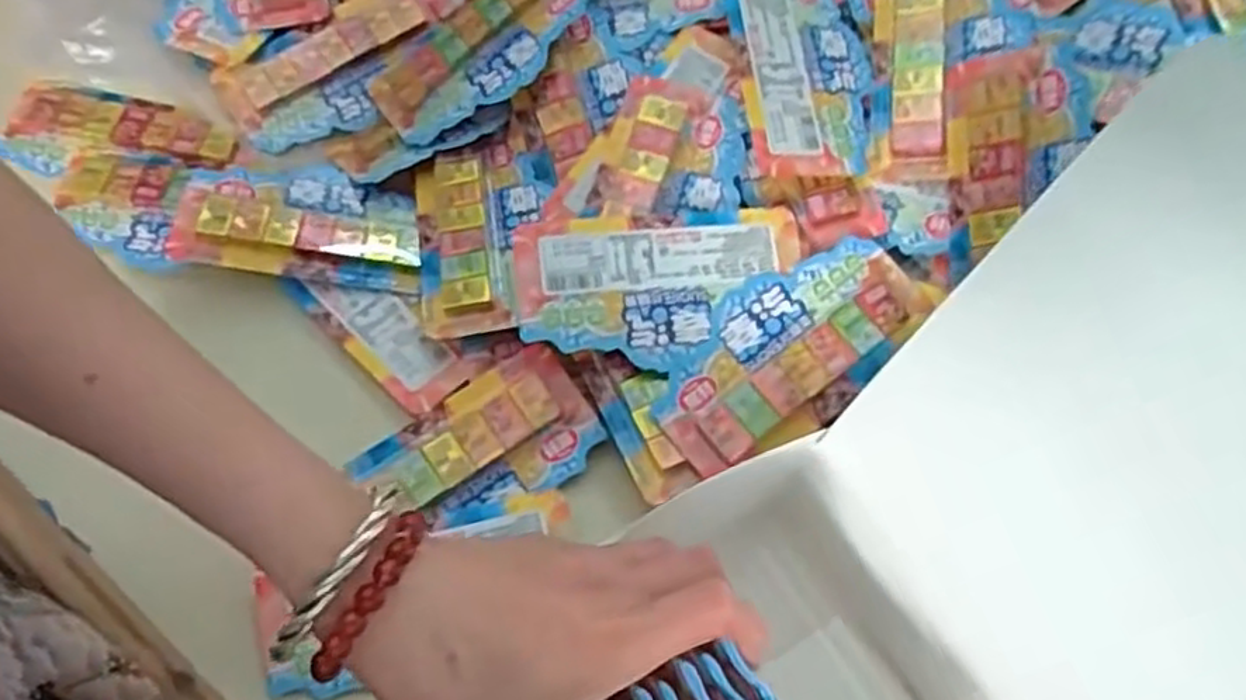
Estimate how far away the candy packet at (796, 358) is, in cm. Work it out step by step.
Edge pixels: (664, 433), (888, 254)
Physical size ~ 14.4 cm
Apparent size = sqrt((888 - 664)**2 + (433 - 254)**2) = 287 px
Focal length ~ 910 px
Distance = focal length * physical size / apparent size = 910 * 14.4 / 287 = 45.7 cm
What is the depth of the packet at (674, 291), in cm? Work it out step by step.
Edge pixels: (512, 271), (801, 254)
Physical size ~ 14.7 cm
Apparent size = sqrt((801 - 512)**2 + (271 - 254)**2) = 289 px
Distance = focal length * physical size / apparent size = 910 * 14.7 / 289 = 46.3 cm
